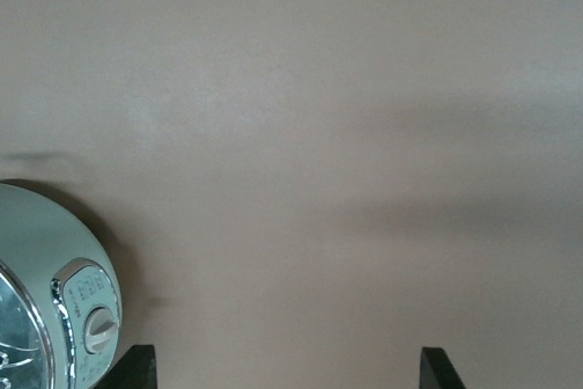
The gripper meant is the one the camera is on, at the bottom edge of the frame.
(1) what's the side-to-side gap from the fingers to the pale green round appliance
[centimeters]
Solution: Left: 21.0 cm
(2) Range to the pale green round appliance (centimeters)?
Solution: Approximately 34.5 cm
